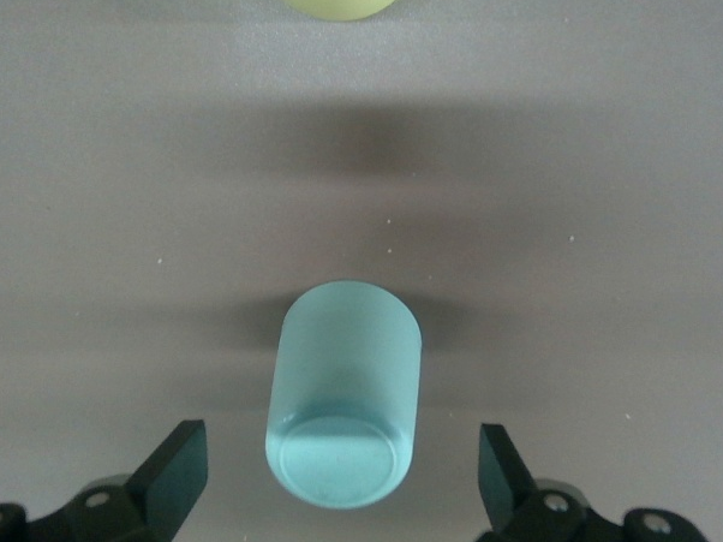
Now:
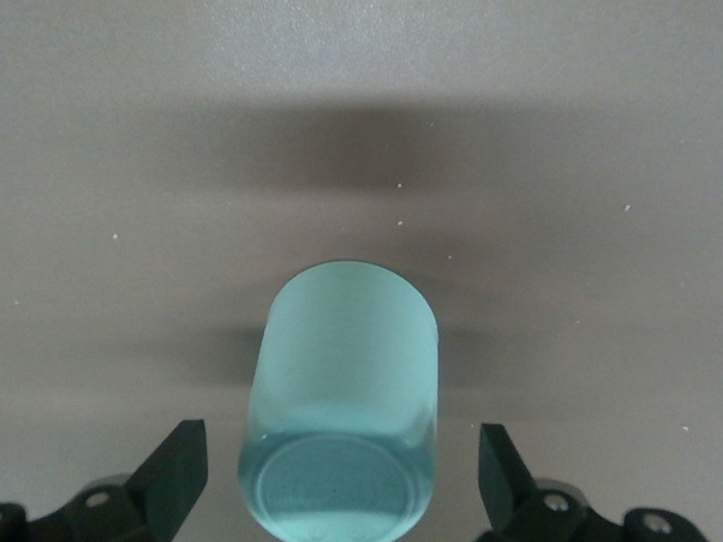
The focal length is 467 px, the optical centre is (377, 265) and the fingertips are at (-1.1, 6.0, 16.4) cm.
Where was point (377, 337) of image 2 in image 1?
[372, 345]
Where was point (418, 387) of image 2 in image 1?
[403, 384]
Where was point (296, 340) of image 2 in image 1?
[307, 345]
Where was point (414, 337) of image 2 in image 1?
[402, 345]
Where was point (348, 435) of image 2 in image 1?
[348, 418]
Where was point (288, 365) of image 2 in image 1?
[301, 366]
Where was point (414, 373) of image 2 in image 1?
[401, 372]
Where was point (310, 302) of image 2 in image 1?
[318, 314]
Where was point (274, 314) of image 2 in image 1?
[288, 322]
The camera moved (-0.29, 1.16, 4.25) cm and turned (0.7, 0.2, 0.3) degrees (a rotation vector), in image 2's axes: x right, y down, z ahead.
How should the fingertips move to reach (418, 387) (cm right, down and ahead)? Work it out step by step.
In image 1: (403, 384)
Lens distortion: small
Corrected for the turn = (403, 384) rotated by (-0.7, -0.2, -0.3) degrees = (402, 390)
Disparity in x = 402 - 418 = -16 px
Pixels from centre = 402 - 377 = 25 px
Depth = (focal length * move right - pixels from centre * move ahead) / disparity = (467 * (-0.29) - 25 * 4.25) / (-16) = (-135.43 - 106.25) / (-16) = -241.68 / (-16) = 15.1 cm
Right of the camera = (x - centre x) * depth / focal length = (418 - 377) * 15.1 / 467 = 1.3 cm
Down from the camera = (y - centre y) * depth / focal length = (387 - 265) * 15.1 / 467 = 3.9 cm
From the fingertips = (right, down, depth) - fingertips = (1.3, 3.9, 15.1) - (-1.1, 6.0, 16.4) = (2.4, -2.1, -1.3) cm
Between the fingers? no
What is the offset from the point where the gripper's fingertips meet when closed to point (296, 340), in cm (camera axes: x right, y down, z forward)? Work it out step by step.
In image 1: (307, 345)
Lens distortion: small
Corrected for the turn = (307, 345) rotated by (-0.7, -0.2, -0.3) degrees = (306, 351)
Disparity in y = 351 - 340 = 11 px
Pixels from centre = 351 - 265 = 86 px
Depth = (focal length * move down - pixels from centre * move ahead) / disparity = (467 * 1.16 - 86 * 4.25) / 11 = (541.72 - 365.5) / 11 = 176.22 / 11 = 16.0 cm
Right of the camera = (x - centre x) * depth / focal length = (296 - 377) * 16.0 / 467 = -2.8 cm
Down from the camera = (y - centre y) * depth / focal length = (340 - 265) * 16.0 / 467 = 2.6 cm
From the fingertips = (right, down, depth) - fingertips = (-2.8, 2.6, 16.0) - (-1.1, 6.0, 16.4) = (-1.7, -3.4, -0.4) cm
Between the fingers? no
